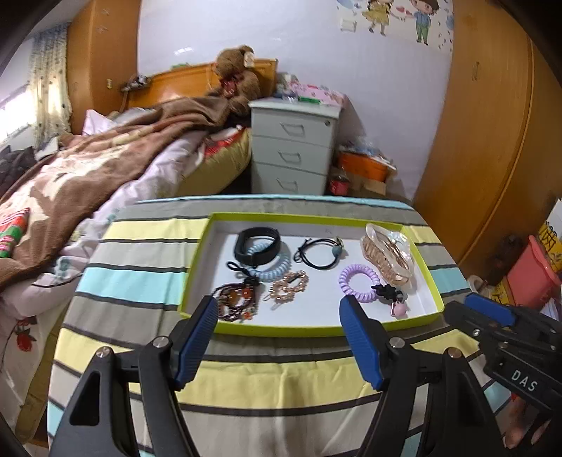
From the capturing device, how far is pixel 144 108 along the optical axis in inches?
52.63

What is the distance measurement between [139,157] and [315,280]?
30.08 inches

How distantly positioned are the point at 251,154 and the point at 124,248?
0.881 meters

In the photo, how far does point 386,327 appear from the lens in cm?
18.2

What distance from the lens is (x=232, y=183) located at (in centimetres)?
117.9

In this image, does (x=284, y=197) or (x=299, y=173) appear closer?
(x=284, y=197)

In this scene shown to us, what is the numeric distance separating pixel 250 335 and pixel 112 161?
0.885 meters

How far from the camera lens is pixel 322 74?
3.300 feet

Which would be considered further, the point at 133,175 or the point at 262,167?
the point at 262,167

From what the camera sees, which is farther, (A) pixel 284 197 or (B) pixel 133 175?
(B) pixel 133 175

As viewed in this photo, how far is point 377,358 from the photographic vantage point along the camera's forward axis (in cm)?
6.6

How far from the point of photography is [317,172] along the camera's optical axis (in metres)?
0.976

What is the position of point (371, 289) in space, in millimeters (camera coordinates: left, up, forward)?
(-112, -57, 238)

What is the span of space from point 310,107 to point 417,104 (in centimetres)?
74.8

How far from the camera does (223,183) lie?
2.968 feet

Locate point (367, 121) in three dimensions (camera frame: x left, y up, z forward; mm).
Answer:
(-557, 744, 1103)

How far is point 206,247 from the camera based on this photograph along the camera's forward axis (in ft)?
0.827
